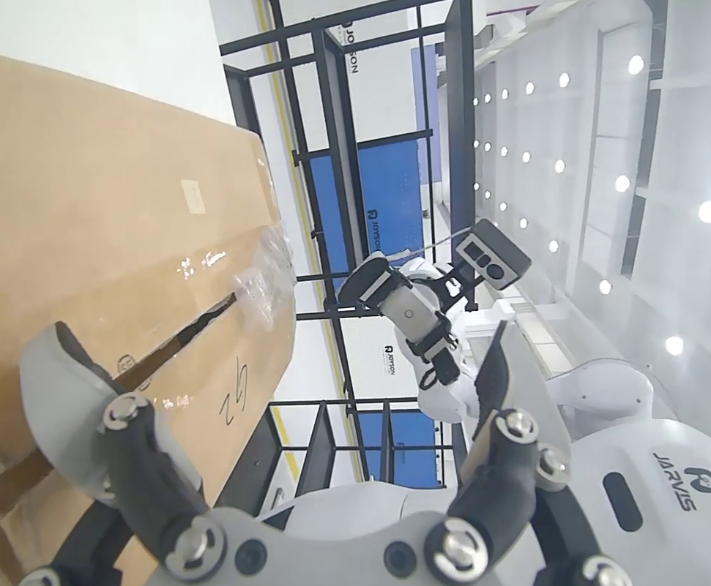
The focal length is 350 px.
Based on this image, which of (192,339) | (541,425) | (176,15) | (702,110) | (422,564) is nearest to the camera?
(422,564)

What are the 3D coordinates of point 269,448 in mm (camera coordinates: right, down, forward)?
(-464, 844, 1832)

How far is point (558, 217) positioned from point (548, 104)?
1589mm

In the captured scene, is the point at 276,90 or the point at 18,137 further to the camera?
the point at 276,90

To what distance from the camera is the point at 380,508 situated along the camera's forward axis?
0.493m

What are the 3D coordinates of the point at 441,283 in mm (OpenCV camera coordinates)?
(103, -11, 428)

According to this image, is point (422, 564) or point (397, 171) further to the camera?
point (397, 171)

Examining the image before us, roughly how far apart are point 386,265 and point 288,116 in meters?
3.018

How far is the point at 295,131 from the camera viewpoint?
2.935 metres

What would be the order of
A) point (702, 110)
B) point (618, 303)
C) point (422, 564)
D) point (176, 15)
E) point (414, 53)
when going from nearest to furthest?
1. point (422, 564)
2. point (176, 15)
3. point (414, 53)
4. point (702, 110)
5. point (618, 303)

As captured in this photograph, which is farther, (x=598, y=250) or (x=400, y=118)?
(x=598, y=250)

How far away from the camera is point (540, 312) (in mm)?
5126

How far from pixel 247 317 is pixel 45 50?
29.2 centimetres

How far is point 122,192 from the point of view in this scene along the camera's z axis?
5.71 inches

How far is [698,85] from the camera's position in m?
3.454

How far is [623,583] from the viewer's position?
0.063 meters

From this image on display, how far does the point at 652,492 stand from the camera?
34.8 centimetres

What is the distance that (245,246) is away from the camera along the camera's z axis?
25.7 cm

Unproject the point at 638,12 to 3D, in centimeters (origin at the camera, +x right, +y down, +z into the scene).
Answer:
(304.3, -302.1, 376.5)

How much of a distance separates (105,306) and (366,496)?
1.676 feet

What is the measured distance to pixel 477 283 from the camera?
0.392 m

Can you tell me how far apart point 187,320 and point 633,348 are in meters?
5.552

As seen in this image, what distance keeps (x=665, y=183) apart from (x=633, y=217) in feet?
1.586
